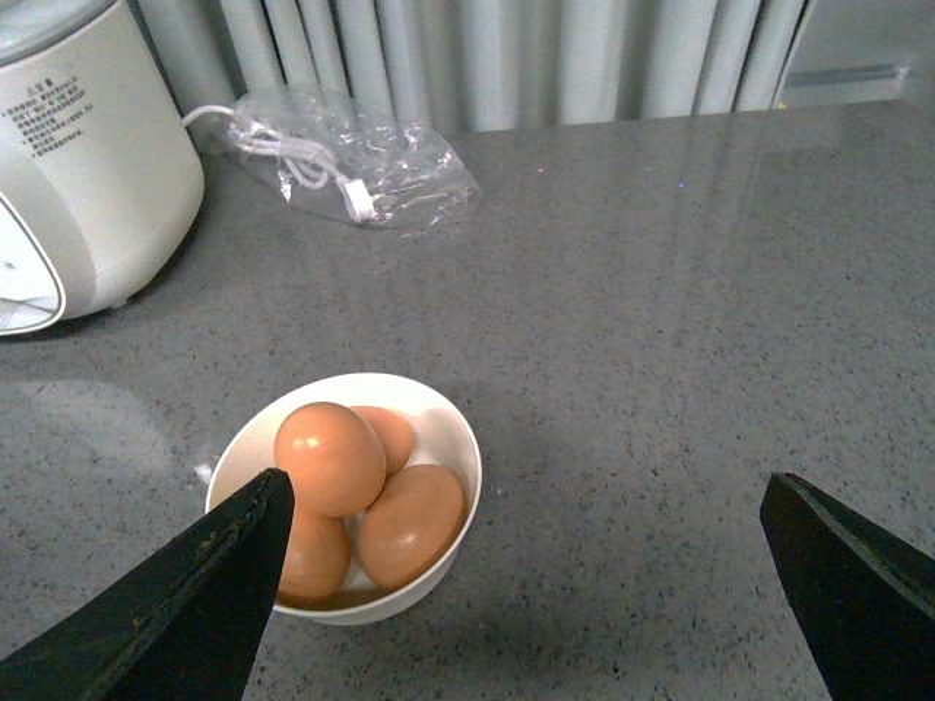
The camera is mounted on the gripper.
Tell me the distance from the camera to the round white bowl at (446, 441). (Unit: millimetres) A rough figure will do. Tell me briefly.
Close to 278 millimeters.
Give the horizontal offset in the image from the fingertips to the round white bowl. (Unit: millimetres) A rough figure will do. Tell me briefly.
19 millimeters left, roughly.
